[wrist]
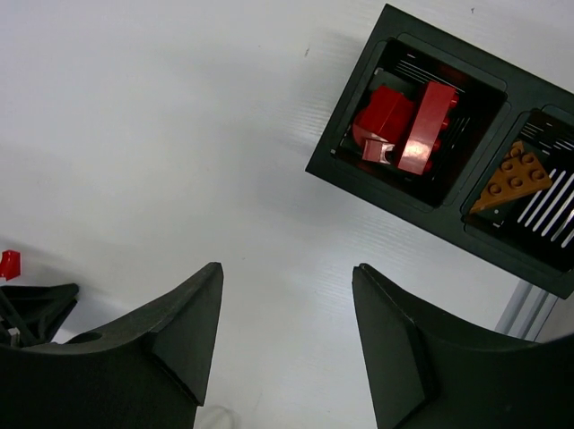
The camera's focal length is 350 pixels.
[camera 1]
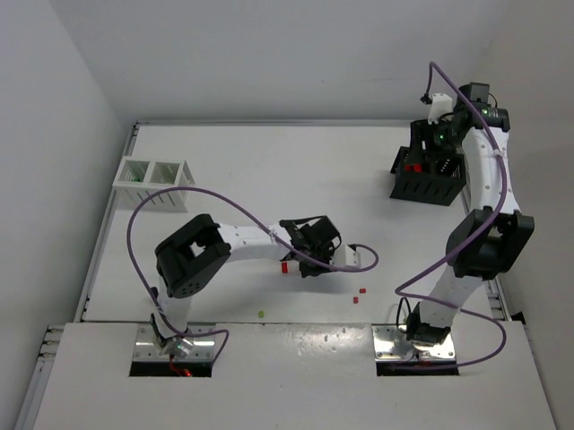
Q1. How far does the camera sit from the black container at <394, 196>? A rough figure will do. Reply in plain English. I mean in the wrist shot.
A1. It's roughly 22 cm from the lens.

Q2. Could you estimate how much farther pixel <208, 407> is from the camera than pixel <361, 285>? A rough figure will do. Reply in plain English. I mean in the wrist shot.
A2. Pixel <208, 407> sits 32 cm further back.

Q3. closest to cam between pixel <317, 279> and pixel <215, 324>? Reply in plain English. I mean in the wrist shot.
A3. It looks like pixel <215, 324> is nearer.

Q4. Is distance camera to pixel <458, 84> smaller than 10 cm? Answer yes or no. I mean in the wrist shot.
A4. No.

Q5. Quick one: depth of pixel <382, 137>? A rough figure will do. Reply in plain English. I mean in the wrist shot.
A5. Approximately 26 cm.

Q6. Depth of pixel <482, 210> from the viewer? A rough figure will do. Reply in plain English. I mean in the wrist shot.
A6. 32 cm, roughly.

